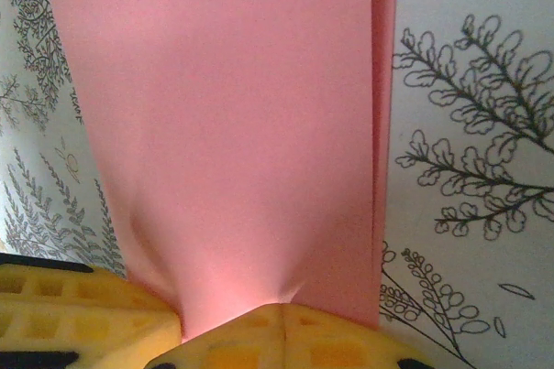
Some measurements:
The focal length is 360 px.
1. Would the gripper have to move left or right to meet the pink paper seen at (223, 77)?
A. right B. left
B
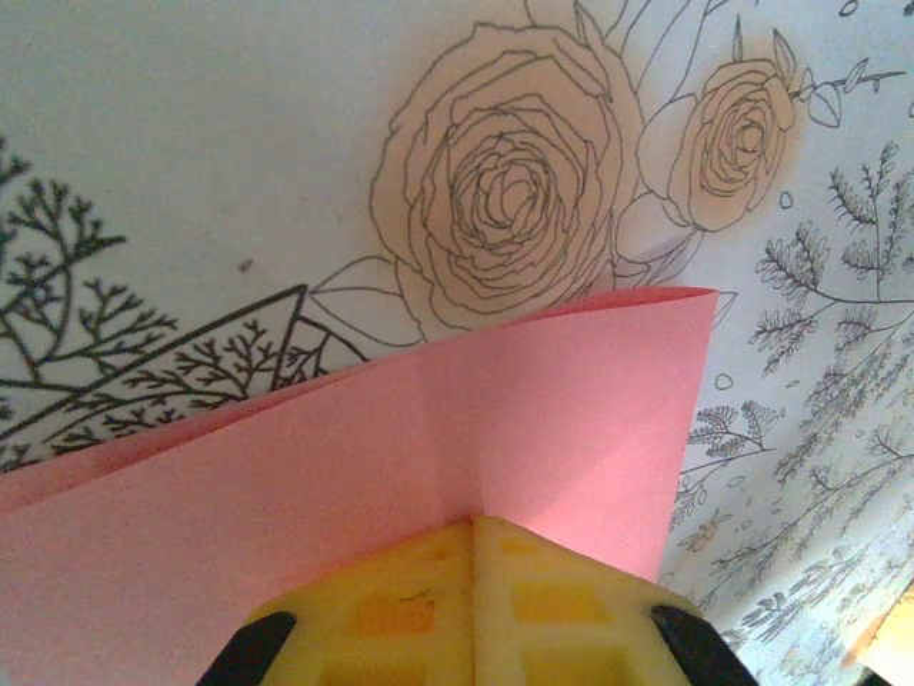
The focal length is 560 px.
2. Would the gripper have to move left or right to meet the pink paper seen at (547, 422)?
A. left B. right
B
